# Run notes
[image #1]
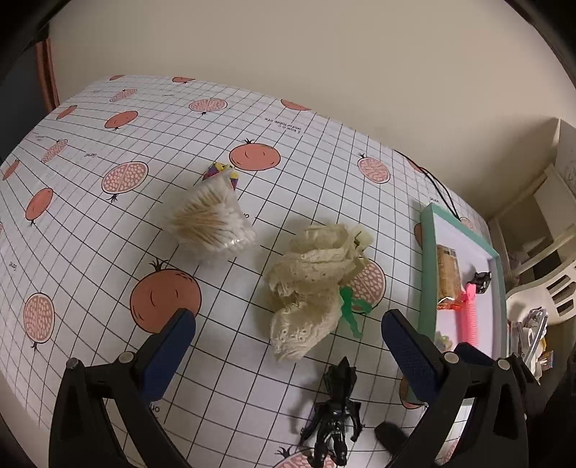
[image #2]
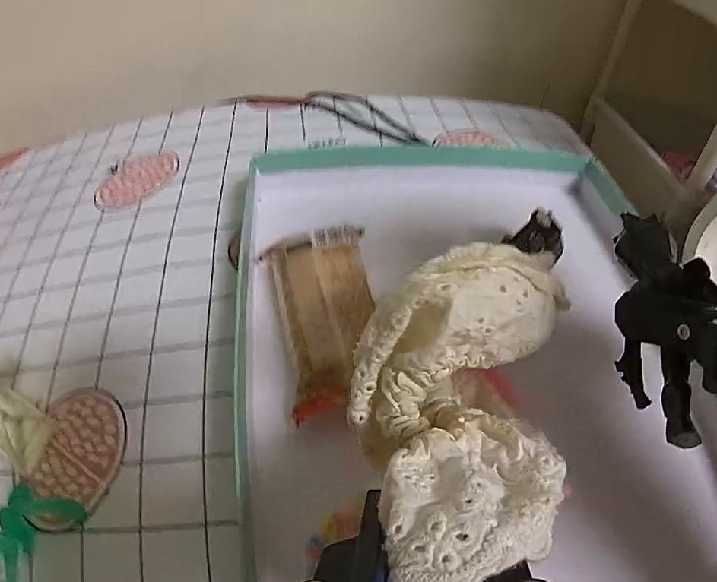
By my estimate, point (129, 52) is 39.9 centimeters from the camera.
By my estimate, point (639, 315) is 15.0 centimeters from the camera.
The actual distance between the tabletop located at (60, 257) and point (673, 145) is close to 68.1 centimeters.
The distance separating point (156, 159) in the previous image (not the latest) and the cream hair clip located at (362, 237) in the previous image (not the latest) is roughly 27.8 centimeters.
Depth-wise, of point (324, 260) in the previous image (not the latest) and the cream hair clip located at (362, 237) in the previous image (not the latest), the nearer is point (324, 260) in the previous image (not the latest).
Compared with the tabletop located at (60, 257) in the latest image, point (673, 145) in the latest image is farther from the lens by 24.5 centimeters.
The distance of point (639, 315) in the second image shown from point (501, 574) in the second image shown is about 11.7 centimeters.
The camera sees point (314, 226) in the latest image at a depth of 27.1 centimeters.
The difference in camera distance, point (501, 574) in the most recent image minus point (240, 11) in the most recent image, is -32.0 centimeters.
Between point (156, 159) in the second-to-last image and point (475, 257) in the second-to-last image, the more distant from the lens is point (475, 257) in the second-to-last image.
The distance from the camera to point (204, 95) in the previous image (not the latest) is 34.8 centimeters.
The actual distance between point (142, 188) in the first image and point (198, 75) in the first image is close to 44.3 centimeters.
